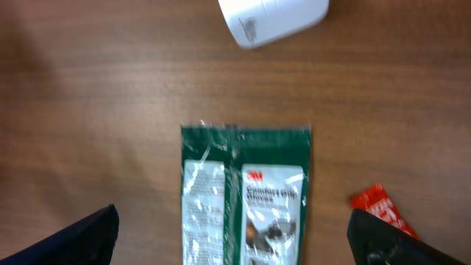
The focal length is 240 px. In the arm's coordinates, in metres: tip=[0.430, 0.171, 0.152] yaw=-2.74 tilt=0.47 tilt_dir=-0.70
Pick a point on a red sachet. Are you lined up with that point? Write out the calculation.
Red sachet: at (372, 201)
Spot straight below the gripper: (266, 164)
Gap right in the image ≈ 0.100 m
Gap up in the image ≈ -0.031 m
Image right, in the arm's axes = (cos(yaw), sin(yaw)) = (cos(-2.74), sin(-2.74)) = (-0.920, -0.391)
Image up, in the arm's axes = (-sin(yaw), cos(yaw)) = (0.391, -0.920)
Move = gap right × image right + gap up × image up = 0.100 × (-0.920, -0.391) + (-0.031) × (0.391, -0.920) = (-0.104, -0.011) m
Target = tip + move = (0.430, 0.171) + (-0.104, -0.011) = (0.326, 0.160) m
Distance to move = √((-0.104)² + (-0.011)²) = 0.105 m
Lined up (within 0.02 m)? 0.105 ≥ 0.02, so no
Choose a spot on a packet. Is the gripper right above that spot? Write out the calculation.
Packet: at (246, 164)
Spot straight below the gripper: (266, 164)
Gap right in the image ≈ -0.021 m
Gap up in the image ≈ -0.001 m
Image right, in the arm's axes = (cos(yaw), sin(yaw)) = (cos(-2.74), sin(-2.74)) = (-0.920, -0.391)
Image up, in the arm's axes = (-sin(yaw), cos(yaw)) = (0.391, -0.920)
Move = gap right × image right + gap up × image up = -0.021 × (-0.920, -0.391) + (-0.001) × (0.391, -0.920) = (0.019, 0.009) m
Target = tip + move = (0.430, 0.171) + (0.019, 0.009) = (0.449, 0.180) m
Distance to move = √(0.019² + 0.009²) = 0.021 m
Lined up (within 0.02 m)? 0.021 ≥ 0.02, so no
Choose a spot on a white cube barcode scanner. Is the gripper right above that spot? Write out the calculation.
White cube barcode scanner: at (262, 20)
Spot straight below the gripper: (266, 164)
Gap right in the image ≈ -0.001 m
Gap up in the image ≈ 0.130 m
Image right, in the arm's axes = (cos(yaw), sin(yaw)) = (cos(-2.74), sin(-2.74)) = (-0.920, -0.391)
Image up, in the arm's axes = (-sin(yaw), cos(yaw)) = (0.391, -0.920)
Move = gap right × image right + gap up × image up = -0.001 × (-0.920, -0.391) + 0.130 × (0.391, -0.920) = (0.052, -0.119) m
Target = tip + move = (0.430, 0.171) + (0.052, -0.119) = (0.482, 0.052) m
Distance to move = √(0.052² + (-0.119)²) = 0.130 m
Lined up (within 0.02 m)? 0.130 ≥ 0.02, so no
